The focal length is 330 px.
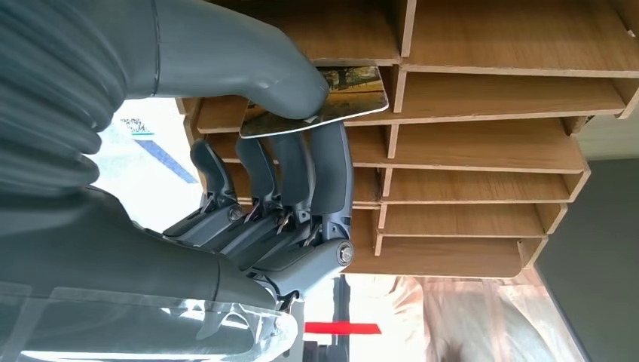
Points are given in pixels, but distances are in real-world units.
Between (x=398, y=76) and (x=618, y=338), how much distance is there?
0.183 metres

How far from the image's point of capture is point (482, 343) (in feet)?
2.112

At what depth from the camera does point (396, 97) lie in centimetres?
14.2

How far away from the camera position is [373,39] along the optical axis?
140mm

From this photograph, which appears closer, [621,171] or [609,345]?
[609,345]

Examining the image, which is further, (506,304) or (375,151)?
(506,304)

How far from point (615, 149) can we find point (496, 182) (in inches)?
8.67

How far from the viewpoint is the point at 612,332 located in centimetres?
17.5

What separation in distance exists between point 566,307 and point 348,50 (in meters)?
0.195

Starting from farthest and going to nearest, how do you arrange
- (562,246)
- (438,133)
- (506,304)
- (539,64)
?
(506,304), (562,246), (438,133), (539,64)

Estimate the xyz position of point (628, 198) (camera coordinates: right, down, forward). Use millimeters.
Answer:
(253, 11, 262)

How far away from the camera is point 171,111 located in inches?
9.77

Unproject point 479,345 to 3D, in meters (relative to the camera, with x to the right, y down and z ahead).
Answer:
(0.323, 0.321, 0.644)

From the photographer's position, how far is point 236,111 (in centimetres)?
16.1

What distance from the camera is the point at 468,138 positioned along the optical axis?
17.1 cm

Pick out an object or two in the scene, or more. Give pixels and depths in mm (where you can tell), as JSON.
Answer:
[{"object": "box", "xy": [489, 143], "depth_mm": 170}, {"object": "gold-printed room key card", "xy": [347, 96]}]

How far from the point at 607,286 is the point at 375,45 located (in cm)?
20.5

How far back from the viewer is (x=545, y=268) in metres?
0.217
